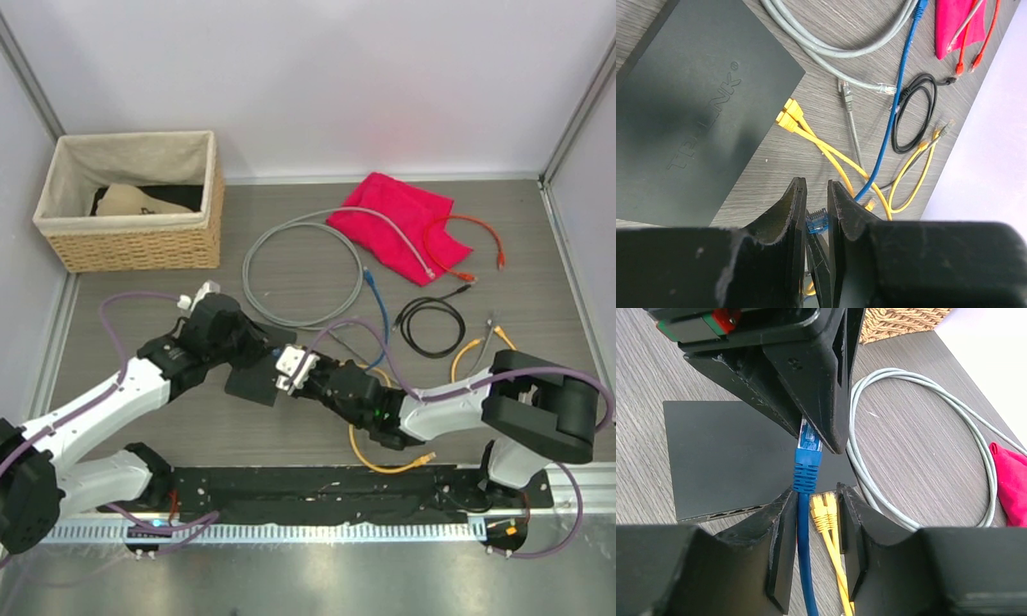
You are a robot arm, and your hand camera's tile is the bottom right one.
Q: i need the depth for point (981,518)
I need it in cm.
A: Maybe 35.0 centimetres.
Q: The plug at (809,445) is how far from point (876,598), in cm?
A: Looks like 8.2 centimetres.
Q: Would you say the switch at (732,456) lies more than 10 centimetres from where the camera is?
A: Yes.
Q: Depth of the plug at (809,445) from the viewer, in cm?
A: Roughly 12.9 centimetres from the viewpoint.
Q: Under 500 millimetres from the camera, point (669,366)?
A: Yes.
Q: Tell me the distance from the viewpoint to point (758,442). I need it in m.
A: Somewhere near 0.221 metres.
